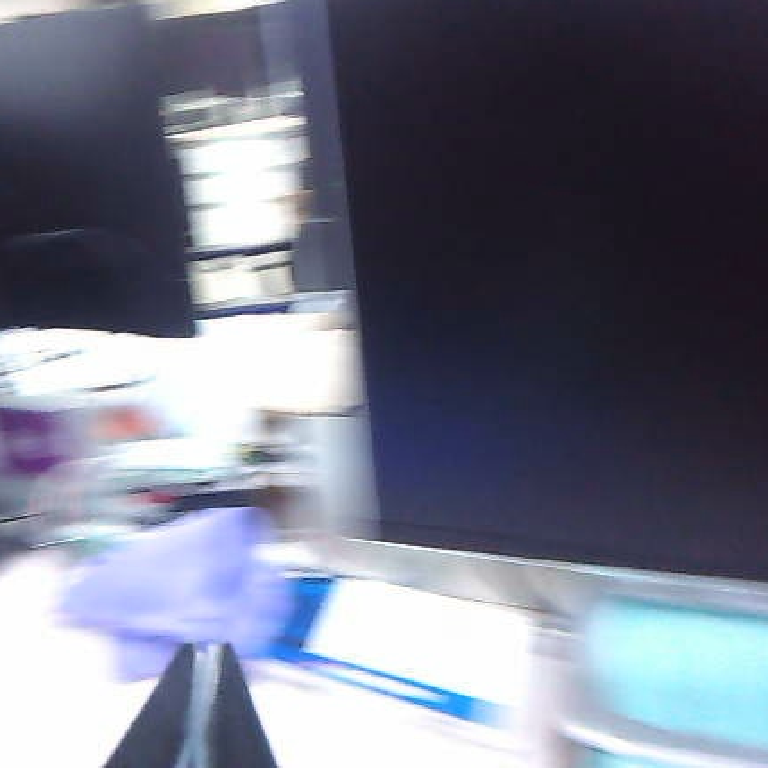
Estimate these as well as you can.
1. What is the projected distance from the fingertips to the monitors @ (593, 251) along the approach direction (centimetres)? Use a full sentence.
Only counting the approach direction, the monitors @ (593, 251) is forward of the fingertip plane by 29.9 centimetres.
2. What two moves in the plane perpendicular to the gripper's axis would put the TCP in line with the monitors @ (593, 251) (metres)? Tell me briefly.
Move 0.154 metres to the right and 0.090 metres down.
